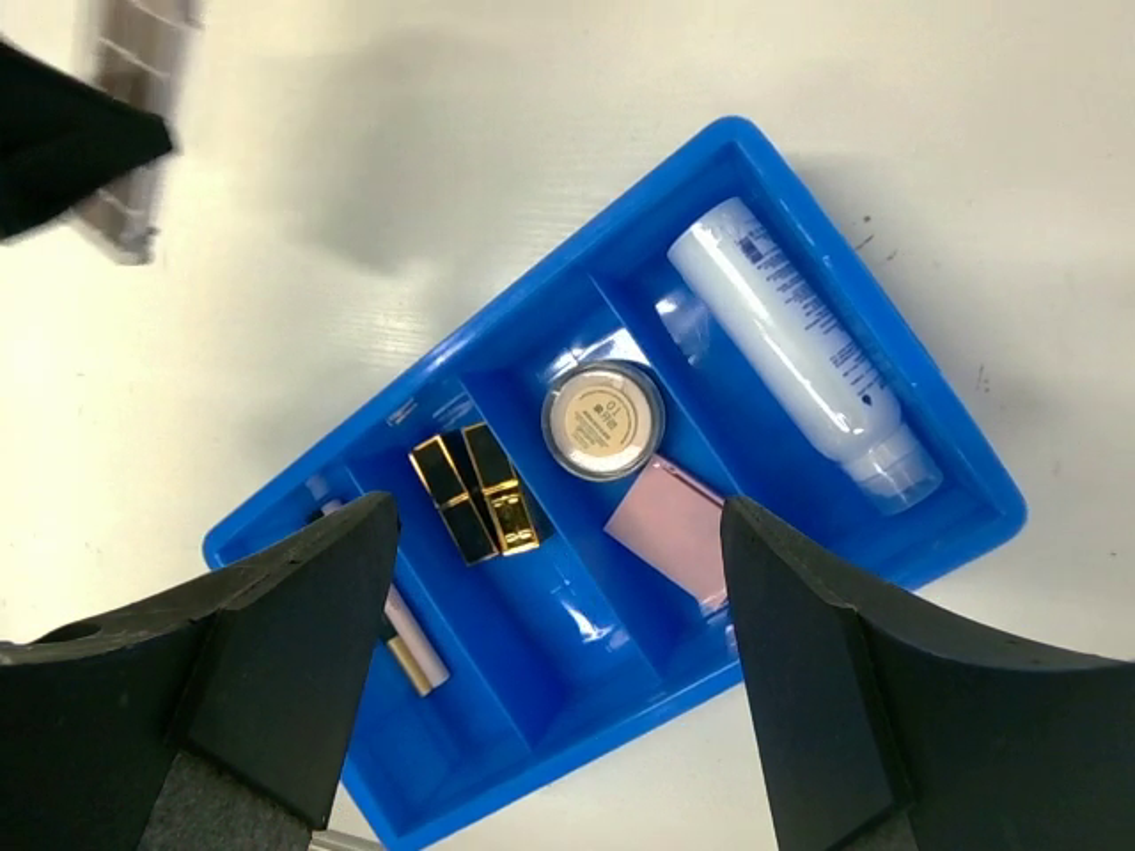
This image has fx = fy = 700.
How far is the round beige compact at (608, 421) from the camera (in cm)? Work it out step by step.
Real size: about 6.2 cm
Opposite edges: (543, 421), (664, 421)
Size in pixels = 664 - 543 = 121 px
Depth = focal length * real size / size in pixels = 700 * 6.2 / 121 = 35.9 cm
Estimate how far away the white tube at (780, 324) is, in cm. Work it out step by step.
Real size: about 15.8 cm
Opposite edges: (700, 220), (917, 501)
Size in pixels = sqrt((917 - 700)^2 + (501 - 220)^2) = 355 px
Depth = focal length * real size / size in pixels = 700 * 15.8 / 355 = 31.2 cm
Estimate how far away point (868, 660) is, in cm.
7.4
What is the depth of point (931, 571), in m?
0.267
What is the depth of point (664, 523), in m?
0.365
